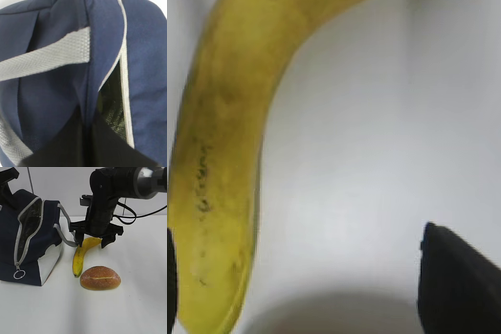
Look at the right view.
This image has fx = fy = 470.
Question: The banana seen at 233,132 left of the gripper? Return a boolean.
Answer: True

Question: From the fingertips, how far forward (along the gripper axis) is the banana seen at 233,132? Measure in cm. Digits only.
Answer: 6

